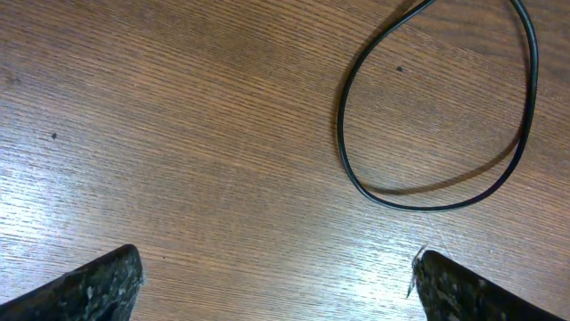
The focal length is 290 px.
Q1. how far away is the surface at [150, 43] from the camera in this shot
A1. 14.5 cm

Q2. The surface at [150, 43] and the surface at [330, 259]: distance?
A2. 16.4 cm

Q3. Give the depth of the surface at [549, 102] relative to the camera.
A3. 17.7 cm

Q4. What is the depth value of the surface at [315, 177]?
A4. 17.3 cm

Q5. How far is it from the surface at [315, 177] over to the surface at [549, 102]?
A5. 15.2 cm

Q6. Which object, the surface at [351, 271] or the surface at [145, 109], has more distance to the camera?
A6. the surface at [351, 271]

